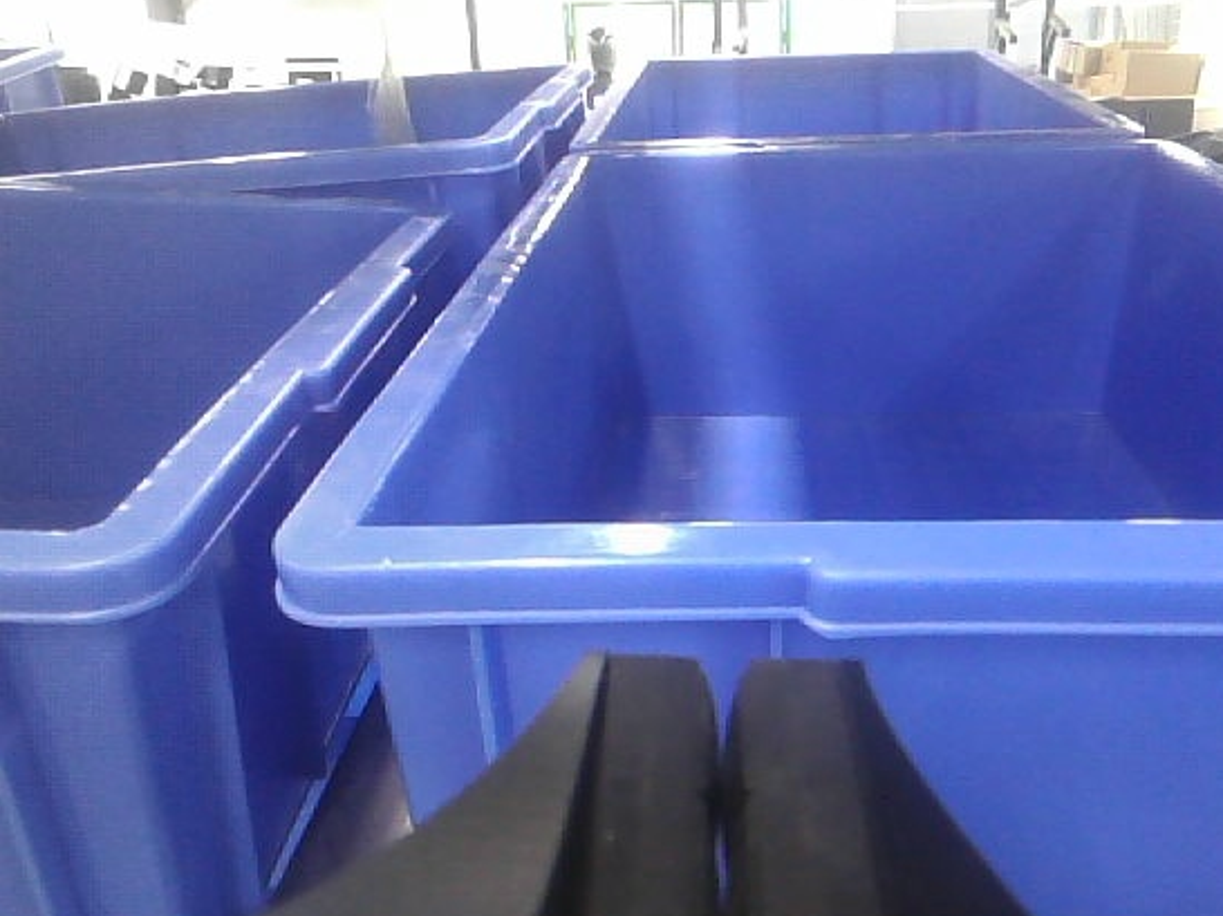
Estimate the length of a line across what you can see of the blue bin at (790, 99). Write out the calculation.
True span ≈ 35.4 cm
Endpoints: (600, 104), (1075, 92)
Apparent span = √((1075 − 600)² + (104 − 92)²) = 475 px
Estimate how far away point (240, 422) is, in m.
0.32
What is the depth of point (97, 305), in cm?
57.3
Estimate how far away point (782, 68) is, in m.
1.06
